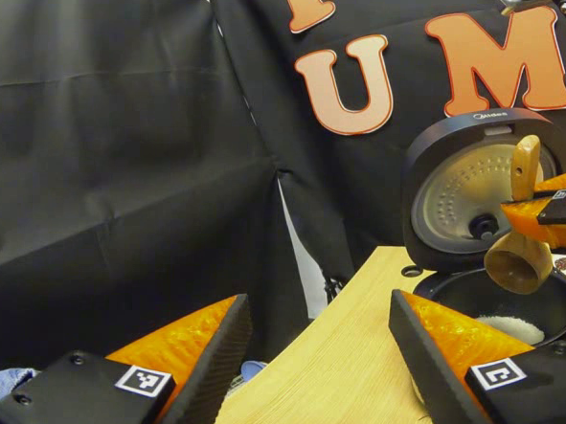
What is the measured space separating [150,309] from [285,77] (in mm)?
931

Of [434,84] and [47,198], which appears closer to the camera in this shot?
[47,198]

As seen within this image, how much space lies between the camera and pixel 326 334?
0.543 m

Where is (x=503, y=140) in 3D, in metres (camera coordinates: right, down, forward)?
(0.233, -0.078, 0.255)

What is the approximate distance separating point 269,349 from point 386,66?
4.143 ft

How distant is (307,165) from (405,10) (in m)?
0.689

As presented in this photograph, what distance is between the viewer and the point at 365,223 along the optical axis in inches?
42.25

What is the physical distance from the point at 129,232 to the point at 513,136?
713 mm

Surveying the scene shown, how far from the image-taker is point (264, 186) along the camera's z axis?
3.576 feet

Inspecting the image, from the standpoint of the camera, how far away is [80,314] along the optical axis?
20.17 inches

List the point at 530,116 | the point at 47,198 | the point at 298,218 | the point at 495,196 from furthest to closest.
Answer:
the point at 298,218
the point at 47,198
the point at 495,196
the point at 530,116

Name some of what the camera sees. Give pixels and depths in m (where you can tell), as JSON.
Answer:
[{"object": "wooden spoon", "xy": [518, 263]}, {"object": "black rice cooker", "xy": [477, 188], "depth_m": 0.322}]

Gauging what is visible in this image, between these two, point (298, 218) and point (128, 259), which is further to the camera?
point (298, 218)

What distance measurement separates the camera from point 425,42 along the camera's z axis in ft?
1.992

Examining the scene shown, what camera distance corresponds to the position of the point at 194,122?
83.8cm

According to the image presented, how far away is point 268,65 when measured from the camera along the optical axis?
38.04 inches

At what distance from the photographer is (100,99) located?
22.61 inches

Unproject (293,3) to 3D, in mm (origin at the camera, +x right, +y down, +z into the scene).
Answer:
(21, -766, 780)
